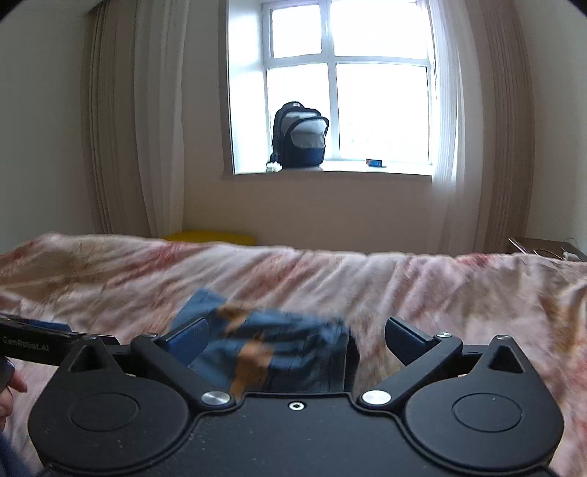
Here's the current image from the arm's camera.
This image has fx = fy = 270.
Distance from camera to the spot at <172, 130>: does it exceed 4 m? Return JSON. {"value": false}
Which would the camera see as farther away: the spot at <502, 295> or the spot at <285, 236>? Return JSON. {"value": "spot at <285, 236>"}
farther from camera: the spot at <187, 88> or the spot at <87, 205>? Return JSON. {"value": "spot at <87, 205>"}
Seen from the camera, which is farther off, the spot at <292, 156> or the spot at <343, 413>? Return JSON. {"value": "spot at <292, 156>"}
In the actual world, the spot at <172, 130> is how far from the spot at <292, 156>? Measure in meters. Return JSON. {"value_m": 0.80}
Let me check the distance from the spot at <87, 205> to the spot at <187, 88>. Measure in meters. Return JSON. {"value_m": 1.32}
